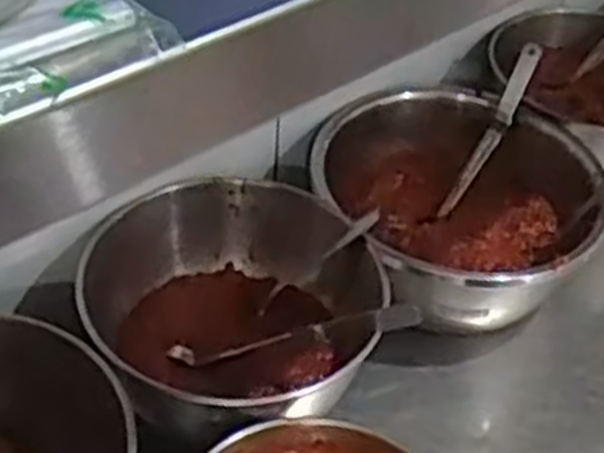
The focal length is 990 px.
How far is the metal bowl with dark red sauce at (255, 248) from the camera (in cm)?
70.8
